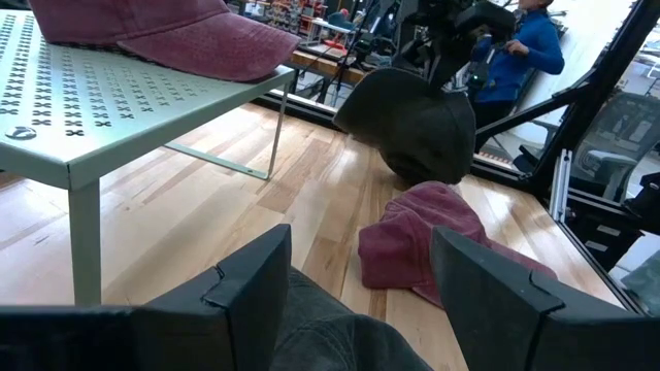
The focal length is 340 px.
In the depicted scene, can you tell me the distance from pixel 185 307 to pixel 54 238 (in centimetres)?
32.1

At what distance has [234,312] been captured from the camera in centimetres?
6.0

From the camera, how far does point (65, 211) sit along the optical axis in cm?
32.2

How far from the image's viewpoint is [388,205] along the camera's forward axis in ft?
1.30

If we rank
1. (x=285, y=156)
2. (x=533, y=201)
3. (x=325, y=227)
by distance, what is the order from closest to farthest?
(x=325, y=227) < (x=285, y=156) < (x=533, y=201)

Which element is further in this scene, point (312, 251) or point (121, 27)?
point (312, 251)

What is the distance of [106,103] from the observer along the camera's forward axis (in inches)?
7.33

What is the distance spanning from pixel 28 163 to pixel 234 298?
0.411ft

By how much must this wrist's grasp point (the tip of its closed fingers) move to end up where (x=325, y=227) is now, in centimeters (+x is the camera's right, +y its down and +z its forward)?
(-1.9, 2.9, 30.8)

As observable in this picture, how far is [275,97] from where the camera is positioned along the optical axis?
2.598 ft

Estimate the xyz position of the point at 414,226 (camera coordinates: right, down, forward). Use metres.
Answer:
(0.085, 0.039, 0.346)

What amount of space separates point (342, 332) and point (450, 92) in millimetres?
406

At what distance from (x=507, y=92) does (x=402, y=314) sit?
7.107ft

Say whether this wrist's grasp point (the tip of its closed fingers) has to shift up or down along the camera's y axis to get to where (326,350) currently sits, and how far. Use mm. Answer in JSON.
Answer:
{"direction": "down", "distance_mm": 80}

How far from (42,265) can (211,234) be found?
5.39 inches

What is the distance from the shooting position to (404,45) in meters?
0.55

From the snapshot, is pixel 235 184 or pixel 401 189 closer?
pixel 235 184

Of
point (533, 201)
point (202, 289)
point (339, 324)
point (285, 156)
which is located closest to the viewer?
point (202, 289)

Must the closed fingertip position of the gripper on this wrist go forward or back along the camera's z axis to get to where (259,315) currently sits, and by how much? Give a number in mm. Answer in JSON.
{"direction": "back", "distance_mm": 35}

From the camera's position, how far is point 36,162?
0.421 ft

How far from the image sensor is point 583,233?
29.66 inches

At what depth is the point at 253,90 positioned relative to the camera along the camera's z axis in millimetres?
289

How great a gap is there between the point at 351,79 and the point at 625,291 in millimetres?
1495

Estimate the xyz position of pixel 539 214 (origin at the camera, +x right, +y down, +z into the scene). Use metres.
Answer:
(0.402, 0.051, 0.642)

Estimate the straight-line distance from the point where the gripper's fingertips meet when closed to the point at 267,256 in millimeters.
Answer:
39

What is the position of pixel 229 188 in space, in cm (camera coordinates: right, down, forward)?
(-13.4, 0.0, 43.8)

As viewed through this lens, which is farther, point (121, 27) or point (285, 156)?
point (285, 156)
